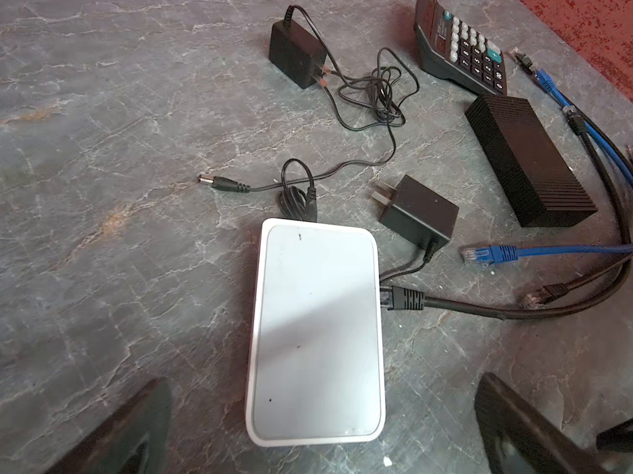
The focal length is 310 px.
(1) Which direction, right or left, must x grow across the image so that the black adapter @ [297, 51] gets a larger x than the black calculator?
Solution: Left
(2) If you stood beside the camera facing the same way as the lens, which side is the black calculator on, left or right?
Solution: Right
